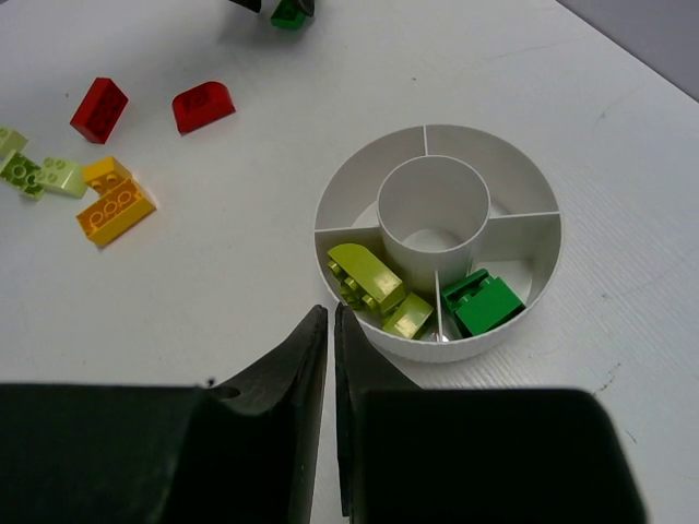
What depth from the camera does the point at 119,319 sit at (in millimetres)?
379

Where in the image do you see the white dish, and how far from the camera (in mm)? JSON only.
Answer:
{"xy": [318, 224], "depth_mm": 275}

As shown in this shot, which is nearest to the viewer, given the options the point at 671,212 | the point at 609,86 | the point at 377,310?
the point at 377,310

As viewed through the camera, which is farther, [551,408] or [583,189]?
[583,189]

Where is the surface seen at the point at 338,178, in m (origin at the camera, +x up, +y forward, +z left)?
(0.060, 0.285, 0.008)

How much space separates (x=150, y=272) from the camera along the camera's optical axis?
0.391 metres

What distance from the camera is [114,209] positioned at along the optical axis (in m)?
0.407

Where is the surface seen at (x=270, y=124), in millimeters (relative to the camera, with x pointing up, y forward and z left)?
(145, 432, 80)

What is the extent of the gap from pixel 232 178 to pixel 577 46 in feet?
1.159

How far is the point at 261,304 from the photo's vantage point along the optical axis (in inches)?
14.18

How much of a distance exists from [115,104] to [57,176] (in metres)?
0.104

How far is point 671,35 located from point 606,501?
1.522ft

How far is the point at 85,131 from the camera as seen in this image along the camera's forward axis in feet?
1.462

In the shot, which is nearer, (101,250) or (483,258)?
(483,258)

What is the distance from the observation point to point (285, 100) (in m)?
0.441

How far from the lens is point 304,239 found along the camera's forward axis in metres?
0.376

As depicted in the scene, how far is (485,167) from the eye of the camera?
0.977ft

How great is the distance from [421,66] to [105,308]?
15.00 inches
